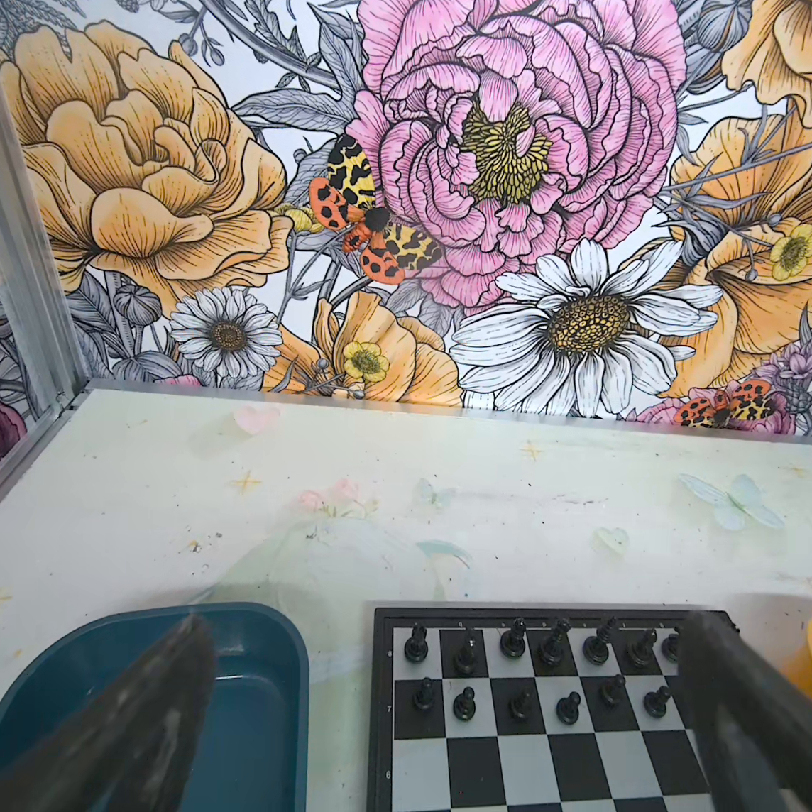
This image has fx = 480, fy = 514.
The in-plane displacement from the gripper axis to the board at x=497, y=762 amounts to 3.4 cm right and 27.1 cm down.
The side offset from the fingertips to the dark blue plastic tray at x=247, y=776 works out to 12.7 cm left.
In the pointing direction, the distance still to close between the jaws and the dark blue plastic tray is 10.5 cm.
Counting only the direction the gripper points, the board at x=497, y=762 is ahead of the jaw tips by 11.4 cm.
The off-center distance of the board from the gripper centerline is 3.4 cm right.
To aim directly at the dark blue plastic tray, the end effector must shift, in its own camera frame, down.
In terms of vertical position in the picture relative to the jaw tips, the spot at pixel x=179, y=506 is further up.
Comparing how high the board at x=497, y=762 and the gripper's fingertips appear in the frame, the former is lower.
